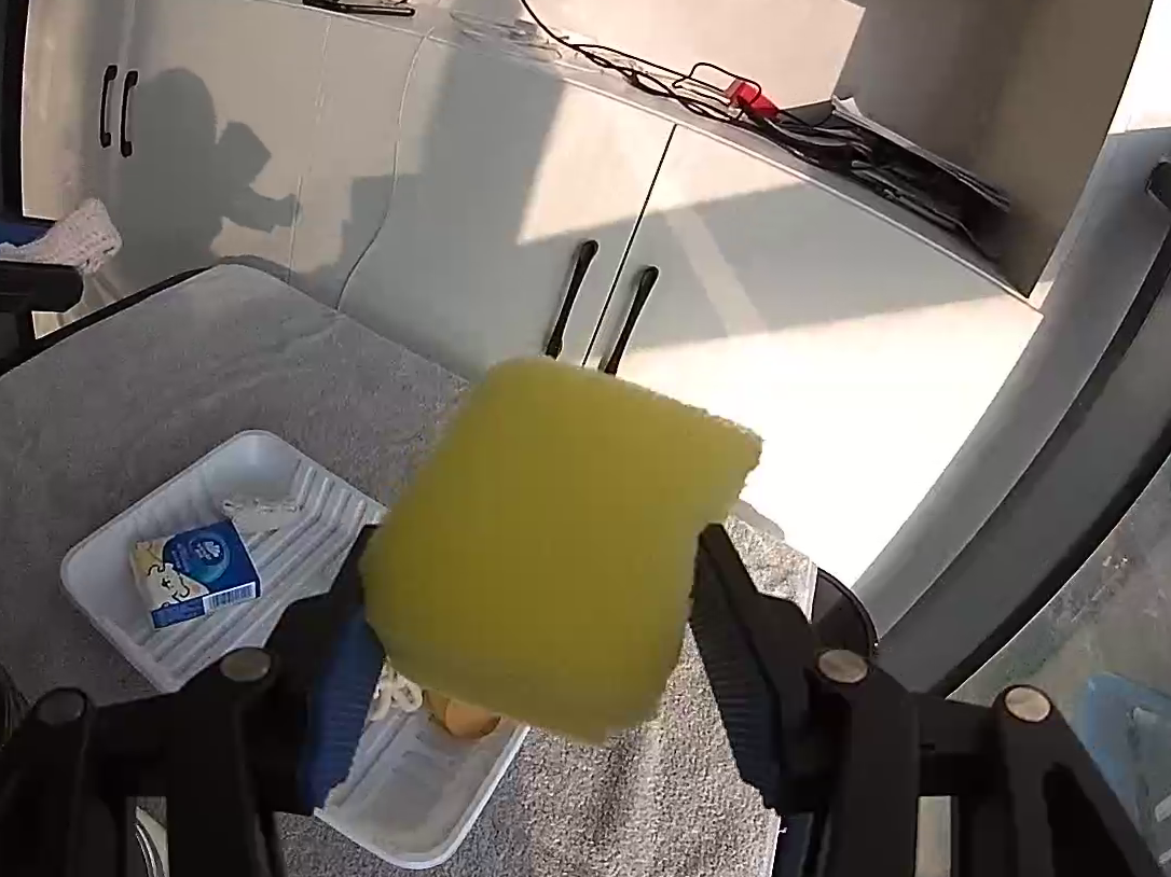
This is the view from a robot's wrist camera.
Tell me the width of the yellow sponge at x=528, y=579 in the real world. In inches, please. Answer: 1.9
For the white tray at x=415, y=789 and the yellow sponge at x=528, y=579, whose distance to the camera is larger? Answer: white tray
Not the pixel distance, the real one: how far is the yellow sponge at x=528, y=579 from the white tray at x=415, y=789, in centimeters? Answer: 28.9
